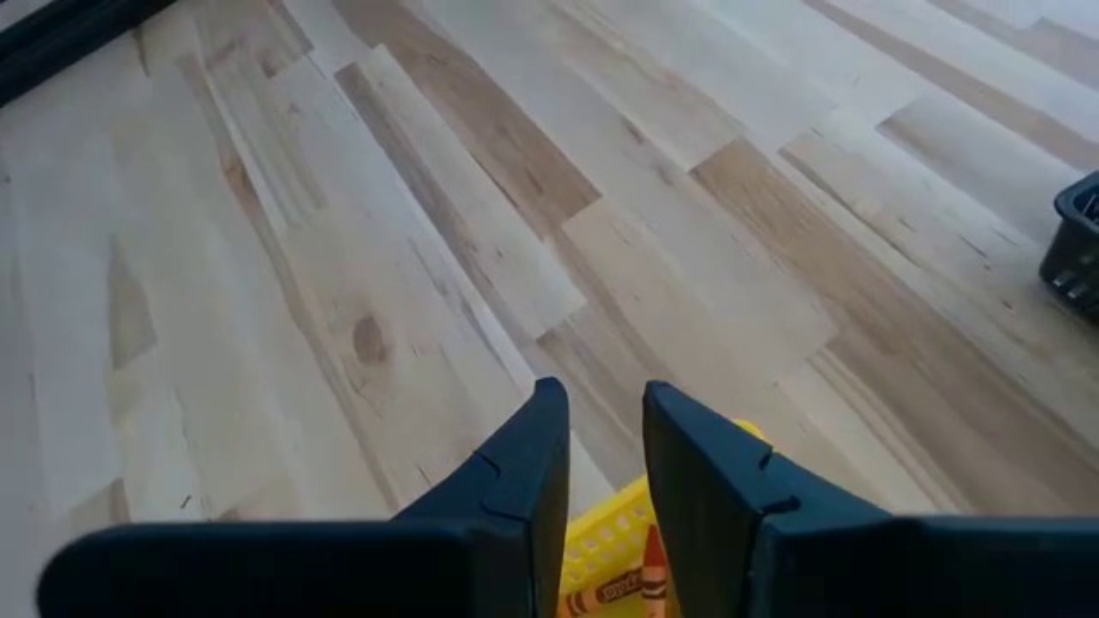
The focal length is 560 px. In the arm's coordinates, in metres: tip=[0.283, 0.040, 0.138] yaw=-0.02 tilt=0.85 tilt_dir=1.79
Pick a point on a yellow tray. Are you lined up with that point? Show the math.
Yellow tray: pixel (605, 534)
Where the gripper would land, going straight down: (674, 503)
Gap right in the image ≈ -0.022 m
Gap up in the image ≈ -0.015 m
Image right, in the arm's axes = (cos(yaw), sin(yaw)) = (cos(-0.02), sin(-0.02)) = (1.000, -0.020)
Image up, in the arm's axes = (-sin(yaw), cos(yaw)) = (0.020, 1.000)
Move = gap right × image right + gap up × image up = -0.022 × (1.000, -0.020) + (-0.015) × (0.020, 1.000) = (-0.022, -0.015) m
Goal = tip + move = (0.283, 0.040) + (-0.022, -0.015) = (0.261, 0.025) m
Distance to move = √((-0.022)² + (-0.015)²) = 0.027 m
Lined up (within 0.02 m)? 0.027 ≥ 0.02, so no
